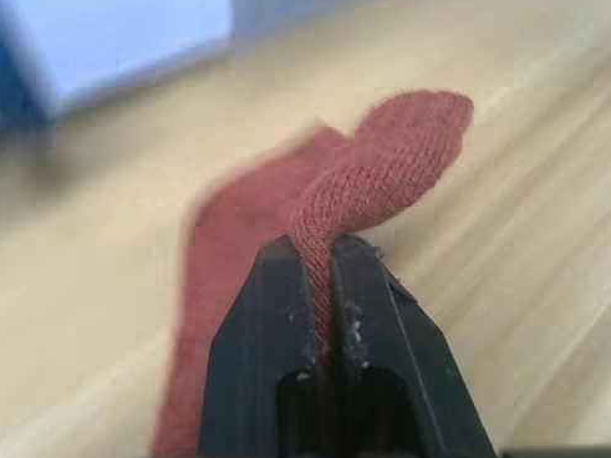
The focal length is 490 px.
Which is further off, the fabric at [376, 182] or the surface at [581, 86]?
The farther one is the surface at [581, 86].
Tell me which of the surface at [123, 378] and the surface at [431, 398] is more distant from the lens.
I'd go with the surface at [123, 378].
Depth estimate for the surface at [432, 227], please.
About 211 millimeters.
Please tell me whether the surface at [605, 62] or the surface at [560, 365] is farther from the camera.
The surface at [605, 62], I'd say.
What's the straight distance from the surface at [330, 304] over to the surface at [605, 62]?
308 millimeters
